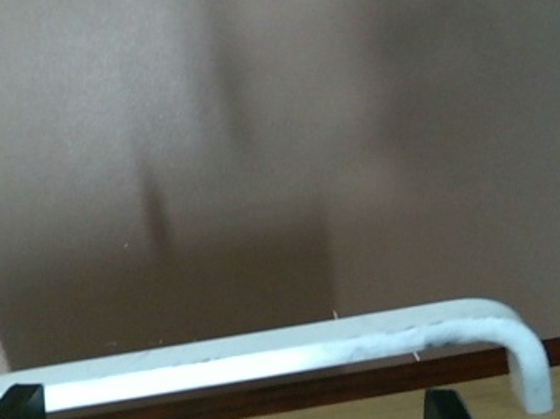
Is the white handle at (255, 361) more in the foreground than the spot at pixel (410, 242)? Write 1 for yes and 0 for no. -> 1
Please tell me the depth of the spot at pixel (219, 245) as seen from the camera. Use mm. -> 318 millimetres.
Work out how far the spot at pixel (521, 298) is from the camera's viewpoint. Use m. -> 0.330 metres.
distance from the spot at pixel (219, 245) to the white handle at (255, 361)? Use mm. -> 139 millimetres.
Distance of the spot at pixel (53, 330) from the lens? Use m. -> 0.332 metres.
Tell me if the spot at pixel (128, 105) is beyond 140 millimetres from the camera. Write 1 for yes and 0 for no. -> 1
